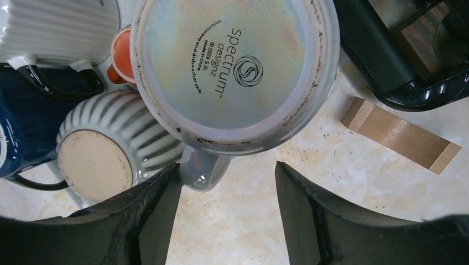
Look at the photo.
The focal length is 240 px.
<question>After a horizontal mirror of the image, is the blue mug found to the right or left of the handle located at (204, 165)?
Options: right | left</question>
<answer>right</answer>
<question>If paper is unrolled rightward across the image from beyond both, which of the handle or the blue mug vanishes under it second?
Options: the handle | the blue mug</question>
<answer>the handle</answer>
